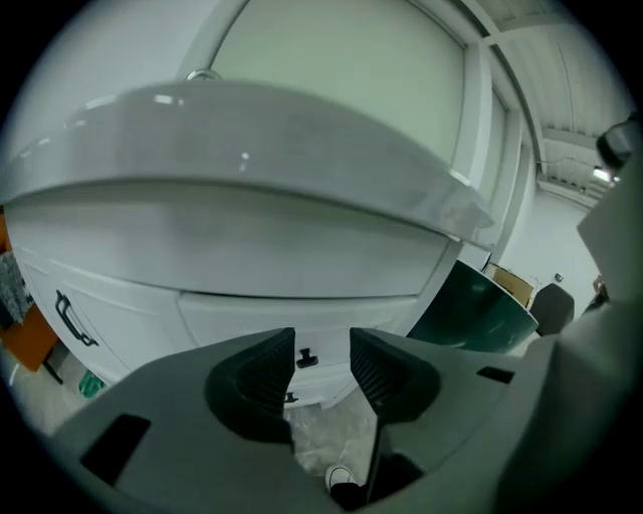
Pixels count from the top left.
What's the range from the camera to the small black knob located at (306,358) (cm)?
19.0 centimetres
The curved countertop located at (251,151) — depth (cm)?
5.9 centimetres
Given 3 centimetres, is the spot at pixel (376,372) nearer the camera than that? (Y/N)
N
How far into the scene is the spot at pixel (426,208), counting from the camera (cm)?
10.3 centimetres
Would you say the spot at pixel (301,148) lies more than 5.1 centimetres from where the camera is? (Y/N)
Y
